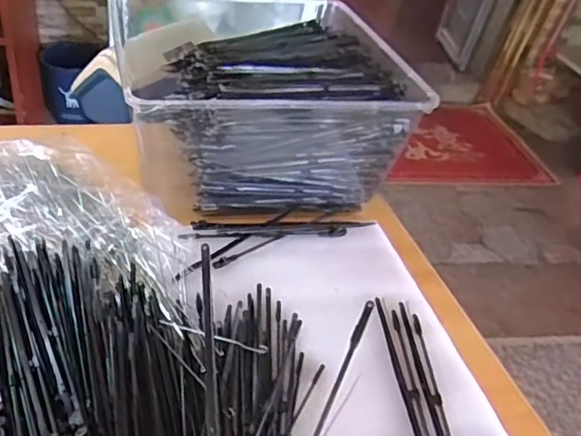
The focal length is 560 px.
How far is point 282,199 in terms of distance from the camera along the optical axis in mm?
617

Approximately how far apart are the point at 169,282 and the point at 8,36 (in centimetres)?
133.8

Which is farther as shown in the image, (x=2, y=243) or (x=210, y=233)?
(x=210, y=233)

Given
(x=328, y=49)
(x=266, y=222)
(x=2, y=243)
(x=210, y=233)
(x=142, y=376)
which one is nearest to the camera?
(x=142, y=376)

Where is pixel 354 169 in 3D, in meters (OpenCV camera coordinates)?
(0.061, -0.048, 0.616)

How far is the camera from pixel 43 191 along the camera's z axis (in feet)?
1.701

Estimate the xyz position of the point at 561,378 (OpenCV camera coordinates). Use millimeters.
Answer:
(668, 417, 1540)

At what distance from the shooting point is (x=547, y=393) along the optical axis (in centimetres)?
149.9

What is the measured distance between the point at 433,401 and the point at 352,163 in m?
0.259

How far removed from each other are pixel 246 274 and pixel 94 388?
209mm

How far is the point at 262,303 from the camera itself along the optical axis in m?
0.499

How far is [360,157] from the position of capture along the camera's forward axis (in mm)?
608

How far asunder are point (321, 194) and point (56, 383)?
0.372m

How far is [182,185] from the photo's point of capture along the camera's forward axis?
59.9 centimetres

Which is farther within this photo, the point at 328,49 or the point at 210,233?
the point at 328,49

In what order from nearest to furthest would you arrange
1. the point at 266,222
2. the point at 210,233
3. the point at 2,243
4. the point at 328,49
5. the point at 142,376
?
the point at 142,376
the point at 2,243
the point at 210,233
the point at 266,222
the point at 328,49

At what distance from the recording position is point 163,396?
37.0 centimetres

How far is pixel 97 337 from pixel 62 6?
1.940 meters

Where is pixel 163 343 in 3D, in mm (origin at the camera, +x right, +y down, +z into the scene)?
(-98, 97, 410)

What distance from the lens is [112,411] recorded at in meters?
0.341

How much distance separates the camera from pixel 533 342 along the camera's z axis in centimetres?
161.9

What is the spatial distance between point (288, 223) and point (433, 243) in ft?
4.490
